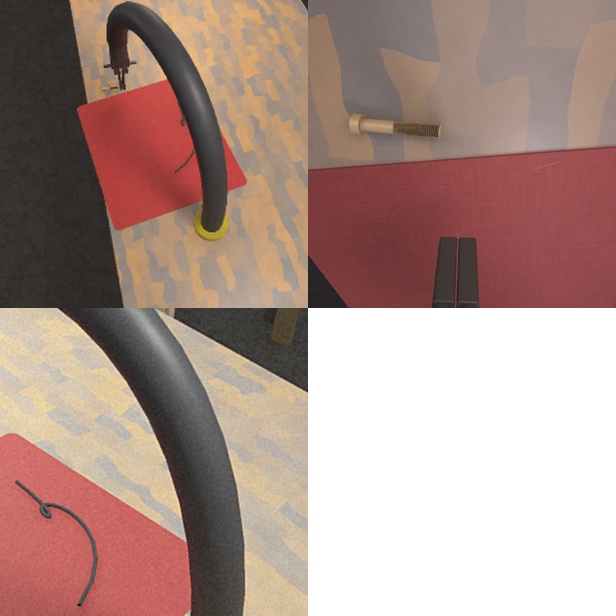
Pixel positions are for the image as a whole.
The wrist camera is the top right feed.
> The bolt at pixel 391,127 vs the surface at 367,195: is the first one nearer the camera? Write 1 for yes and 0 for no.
1
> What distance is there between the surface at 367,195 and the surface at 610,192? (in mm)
174 mm
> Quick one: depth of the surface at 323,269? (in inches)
9.6 in
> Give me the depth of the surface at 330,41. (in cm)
12.7 cm
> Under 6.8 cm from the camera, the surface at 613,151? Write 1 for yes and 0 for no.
0
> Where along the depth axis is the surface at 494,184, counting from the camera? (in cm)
17.0 cm
